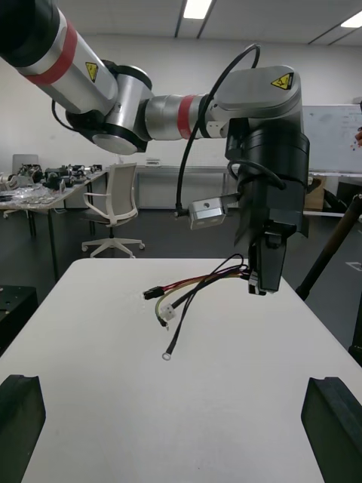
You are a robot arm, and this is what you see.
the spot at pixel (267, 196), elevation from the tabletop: 363 mm
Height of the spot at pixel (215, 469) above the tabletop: 0 mm
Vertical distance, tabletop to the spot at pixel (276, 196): 363 mm
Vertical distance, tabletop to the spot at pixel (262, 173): 386 mm
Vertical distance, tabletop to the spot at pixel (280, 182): 378 mm
